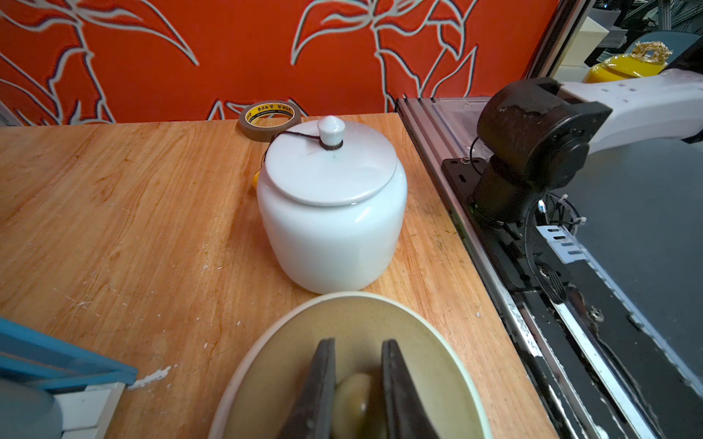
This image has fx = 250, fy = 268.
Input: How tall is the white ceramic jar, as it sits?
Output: It's 13.0 cm tall.
